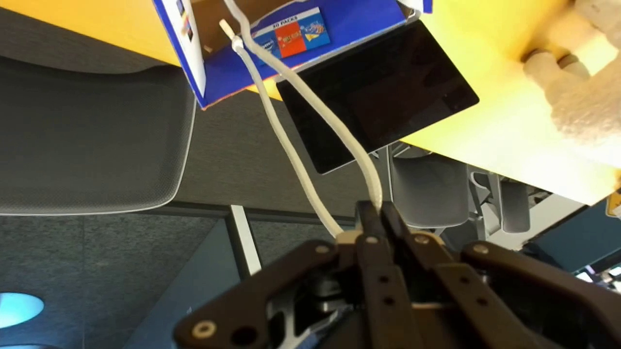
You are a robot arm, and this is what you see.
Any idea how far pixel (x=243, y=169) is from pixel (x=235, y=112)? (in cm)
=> 50.6 cm
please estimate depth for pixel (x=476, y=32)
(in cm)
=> 77.3 cm
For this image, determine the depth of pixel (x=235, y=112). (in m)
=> 1.914 m
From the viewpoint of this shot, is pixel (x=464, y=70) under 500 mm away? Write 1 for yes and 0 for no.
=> 0
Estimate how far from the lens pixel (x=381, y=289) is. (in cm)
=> 9.3 cm
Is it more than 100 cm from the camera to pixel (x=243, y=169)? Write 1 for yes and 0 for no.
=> 1
